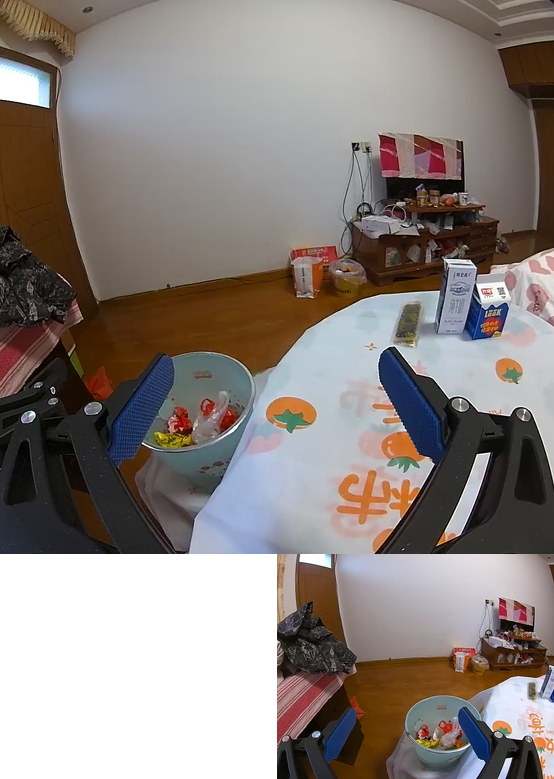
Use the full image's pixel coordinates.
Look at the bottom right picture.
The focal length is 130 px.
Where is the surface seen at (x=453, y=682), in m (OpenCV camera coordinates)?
(0.487, 0.204, 1.571)

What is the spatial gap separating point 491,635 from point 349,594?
2.53m

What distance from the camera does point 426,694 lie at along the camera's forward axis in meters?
1.42

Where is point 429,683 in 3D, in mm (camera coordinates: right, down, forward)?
(183, 209, 1614)

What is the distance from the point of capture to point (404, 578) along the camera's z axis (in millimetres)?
1603

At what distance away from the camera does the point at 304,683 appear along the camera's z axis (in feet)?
1.12

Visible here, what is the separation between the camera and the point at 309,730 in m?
0.35

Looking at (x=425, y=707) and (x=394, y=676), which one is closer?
(x=425, y=707)

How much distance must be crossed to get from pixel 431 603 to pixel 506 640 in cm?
129.3

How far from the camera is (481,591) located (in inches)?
63.33

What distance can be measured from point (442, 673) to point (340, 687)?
1425mm

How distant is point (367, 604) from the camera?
1786mm

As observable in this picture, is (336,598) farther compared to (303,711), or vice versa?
(336,598)

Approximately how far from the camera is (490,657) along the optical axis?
1.74 meters

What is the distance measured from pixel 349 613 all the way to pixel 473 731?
7.632ft

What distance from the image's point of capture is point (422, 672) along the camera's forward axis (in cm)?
189.1

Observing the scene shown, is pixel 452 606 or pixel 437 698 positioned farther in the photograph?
pixel 452 606
